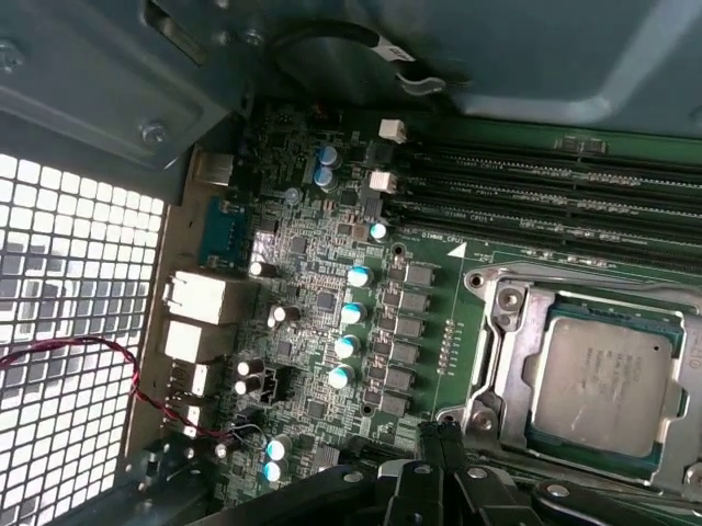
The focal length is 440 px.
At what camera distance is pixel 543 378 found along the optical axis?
0.153m

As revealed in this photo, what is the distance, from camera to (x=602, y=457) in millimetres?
149

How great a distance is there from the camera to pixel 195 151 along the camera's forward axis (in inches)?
6.72

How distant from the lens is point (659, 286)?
147mm

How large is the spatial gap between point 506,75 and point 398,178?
0.163ft

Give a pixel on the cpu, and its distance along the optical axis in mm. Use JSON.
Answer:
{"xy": [598, 384], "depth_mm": 147}

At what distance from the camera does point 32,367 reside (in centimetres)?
12.4

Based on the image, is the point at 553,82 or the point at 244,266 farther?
the point at 244,266

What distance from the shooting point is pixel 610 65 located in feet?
0.415

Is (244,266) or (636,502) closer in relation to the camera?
(636,502)

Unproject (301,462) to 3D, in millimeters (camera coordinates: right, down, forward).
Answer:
(-20, 81, 182)

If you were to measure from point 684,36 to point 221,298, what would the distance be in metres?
0.157

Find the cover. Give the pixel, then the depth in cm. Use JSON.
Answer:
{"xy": [516, 329], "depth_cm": 15.8}

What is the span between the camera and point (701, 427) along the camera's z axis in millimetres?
139

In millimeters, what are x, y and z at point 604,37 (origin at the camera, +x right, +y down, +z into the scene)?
(69, -63, 115)

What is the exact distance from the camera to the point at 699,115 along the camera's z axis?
13.7 cm

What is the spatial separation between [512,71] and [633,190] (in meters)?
0.061

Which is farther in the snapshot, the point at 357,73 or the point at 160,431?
the point at 160,431

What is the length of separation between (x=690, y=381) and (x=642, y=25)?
4.32 inches
